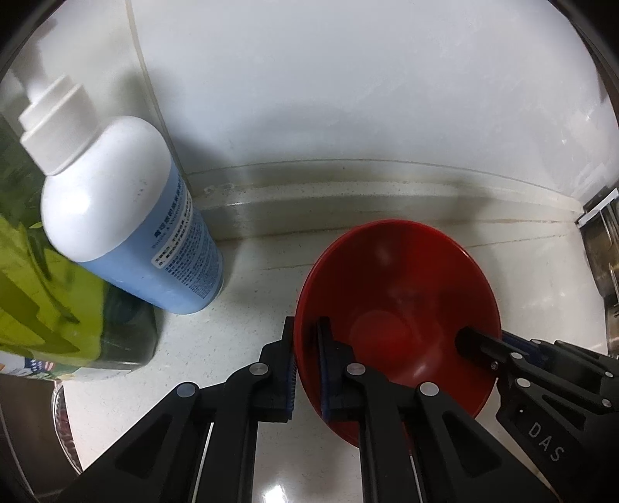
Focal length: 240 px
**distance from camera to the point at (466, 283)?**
Roughly 0.12m from the viewpoint.

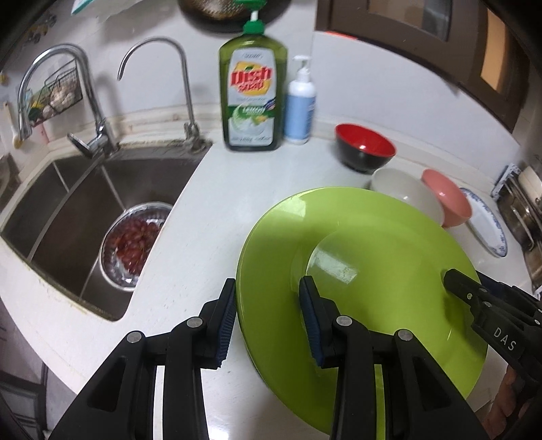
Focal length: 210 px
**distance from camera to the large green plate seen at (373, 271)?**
Roughly 0.14m from the viewpoint.

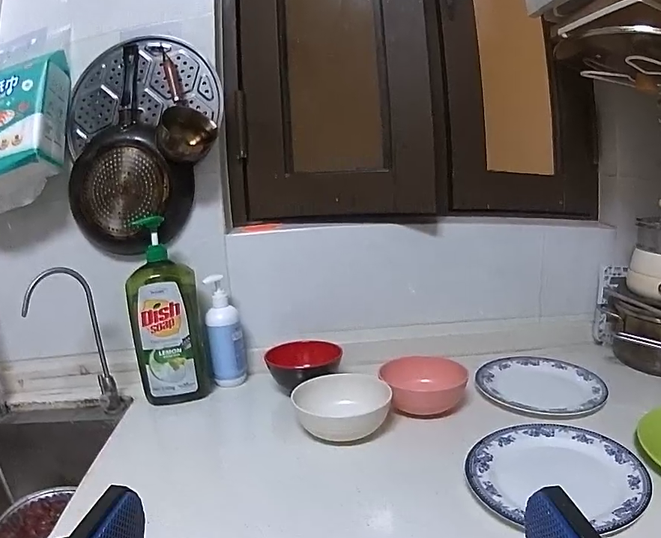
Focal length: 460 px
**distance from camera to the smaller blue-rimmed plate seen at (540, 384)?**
Roughly 0.64m from the viewpoint.

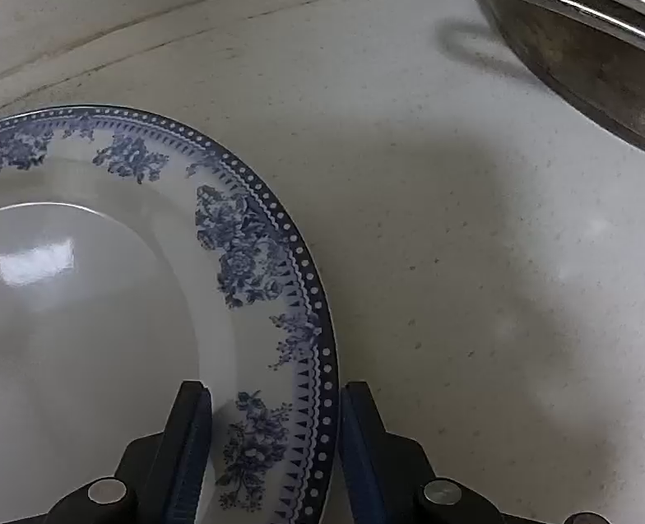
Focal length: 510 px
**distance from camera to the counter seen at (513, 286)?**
Roughly 0.14m from the viewpoint.

